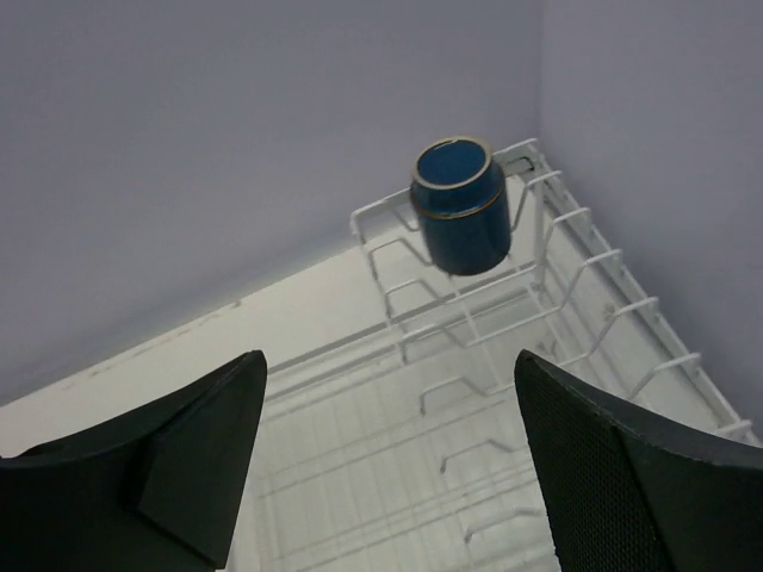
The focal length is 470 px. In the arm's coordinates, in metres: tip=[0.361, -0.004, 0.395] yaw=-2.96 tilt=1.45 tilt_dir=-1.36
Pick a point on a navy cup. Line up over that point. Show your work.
Navy cup: pixel (461, 206)
Where the gripper would land: (490, 514)
Offset right in the picture ~ 0.023 m, after correcting for the viewing angle (in raw pixels, the point is left of the landing spot)
Offset up in the picture ~ 0.136 m
Picture right, in the arm's axes = (cos(yaw), sin(yaw)) = (cos(-2.96), sin(-2.96)) = (-0.984, -0.181)
Picture up, in the arm's axes = (-sin(yaw), cos(yaw)) = (0.181, -0.984)
Move = offset right * picture right + offset up * picture up = 0.023 * (-0.984, -0.181) + 0.136 * (0.181, -0.984) = (0.002, -0.138) m
Goal = tip + move = (0.361, -0.004) + (0.002, -0.138) = (0.363, -0.142) m
Distance to move = sqrt(0.002**2 + (-0.138)**2) = 0.138 m
Lined up to begin with (within 0.02 m)? 0.138 >= 0.02, so no
